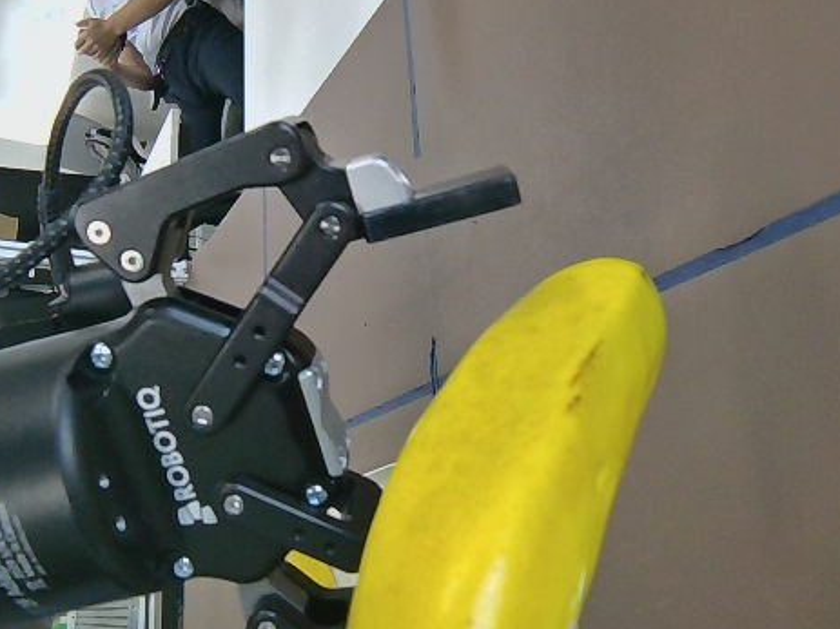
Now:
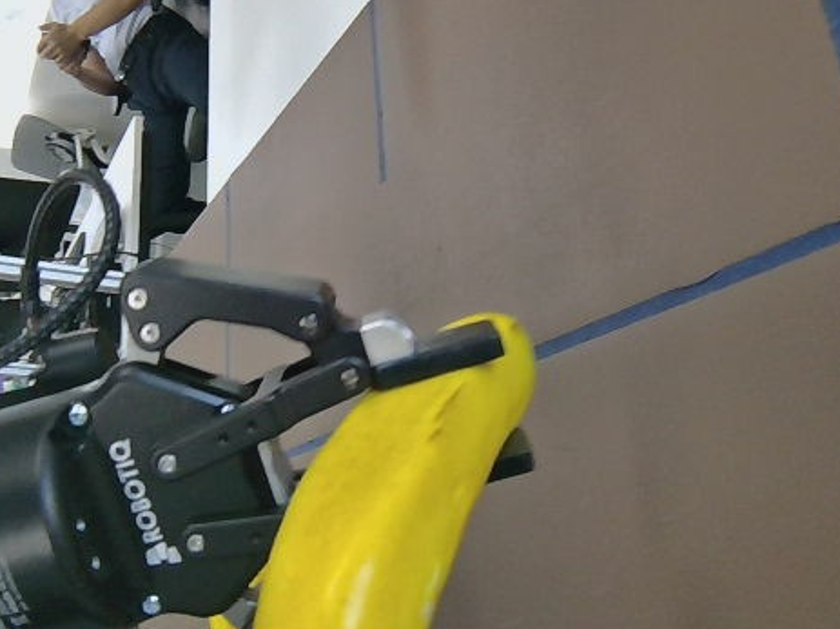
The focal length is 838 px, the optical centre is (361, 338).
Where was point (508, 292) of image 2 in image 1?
[546, 260]
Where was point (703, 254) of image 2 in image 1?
[745, 212]
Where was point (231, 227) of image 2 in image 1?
[266, 217]
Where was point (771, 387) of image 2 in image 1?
[819, 344]
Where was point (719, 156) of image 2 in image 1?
[761, 111]
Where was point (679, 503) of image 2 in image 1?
[723, 466]
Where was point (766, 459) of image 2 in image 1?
[814, 418]
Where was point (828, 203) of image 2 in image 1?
out of view
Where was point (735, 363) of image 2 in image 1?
[781, 321]
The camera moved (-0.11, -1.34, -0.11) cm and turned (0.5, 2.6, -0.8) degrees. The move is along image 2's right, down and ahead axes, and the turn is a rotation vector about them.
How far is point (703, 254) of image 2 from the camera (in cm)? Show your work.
In image 1: (745, 212)
Lens distortion: small
With the camera's turn undone = (745, 212) rotated by (-0.5, -2.6, 0.8) degrees = (701, 227)
Parallax in y = 227 - 254 = -27 px
Pixels from centre = 227 - 338 = -111 px
Depth = (focal length * move down - pixels from centre * move ahead) / parallax = (838 * (-1.34) - (-111) * (-0.11)) / (-27) = (-1122.92 - 12.21) / (-27) = -1135.13 / (-27) = 42.0 cm
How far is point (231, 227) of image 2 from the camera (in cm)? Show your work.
In image 1: (266, 217)
Lens distortion: small
With the camera's turn undone = (266, 217) rotated by (-0.5, -2.6, 0.8) degrees = (229, 222)
Parallax in y = 222 - 227 = -5 px, too small to triangulate
Estimated depth: about 108.9 cm
